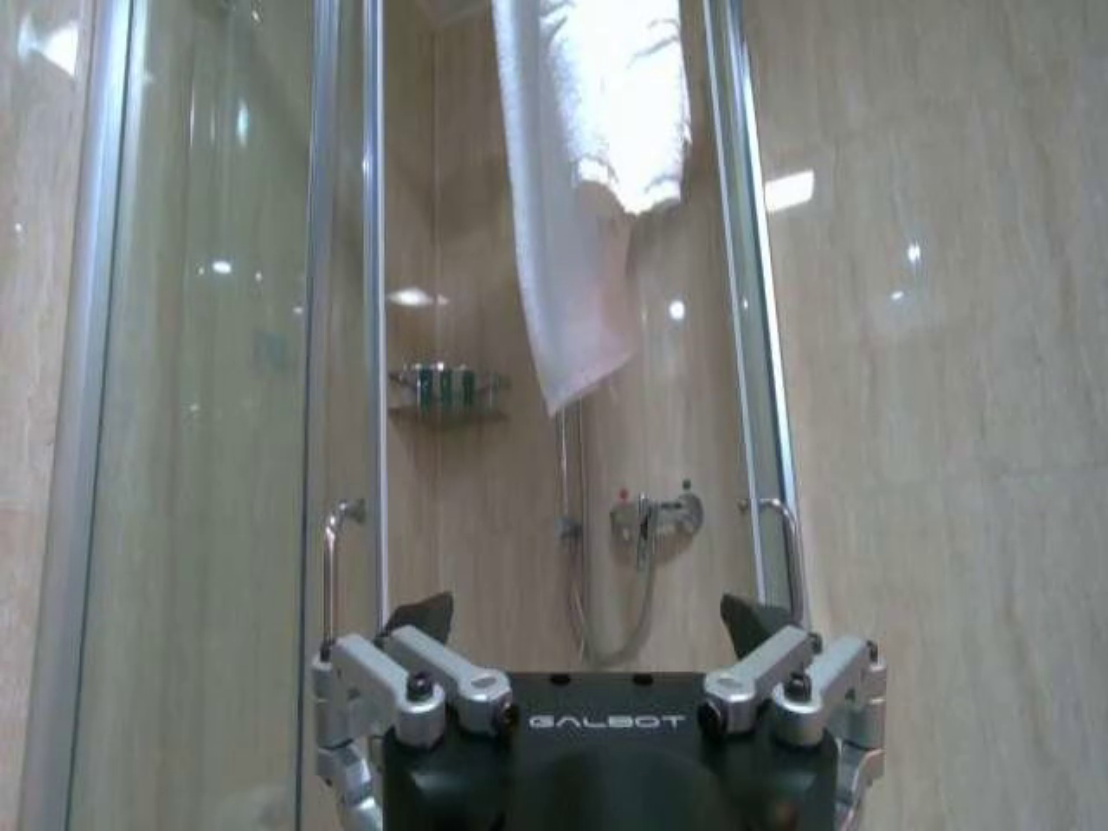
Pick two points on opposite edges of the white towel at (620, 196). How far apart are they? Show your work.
True size ≈ 16.5 cm
Endpoints: (513, 207), (679, 191)
Apparent size = √((679 − 513)² + (207 − 191)²) = 167 px
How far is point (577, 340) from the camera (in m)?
0.567
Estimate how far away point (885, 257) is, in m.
1.133
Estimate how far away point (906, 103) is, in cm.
115.6
